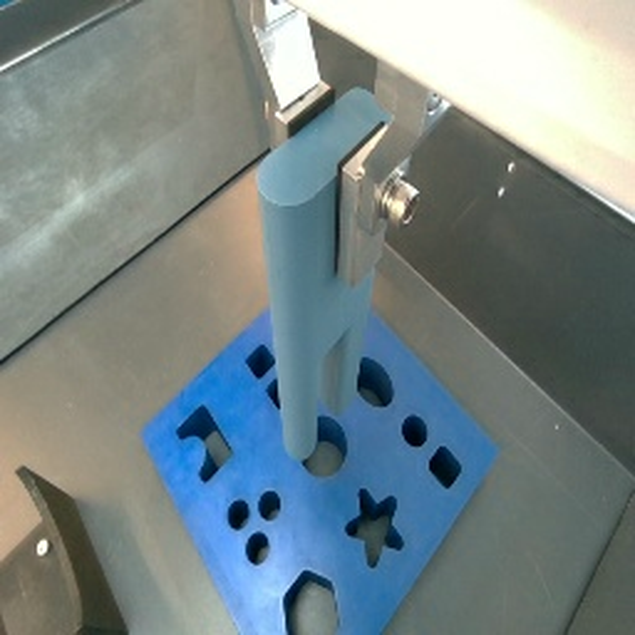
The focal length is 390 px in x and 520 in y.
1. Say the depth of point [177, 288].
48.9 centimetres
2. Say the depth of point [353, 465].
33.6 centimetres
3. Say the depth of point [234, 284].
48.8 centimetres
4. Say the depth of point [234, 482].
33.4 centimetres
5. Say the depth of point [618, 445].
37.1 centimetres
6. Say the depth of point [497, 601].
33.0 centimetres
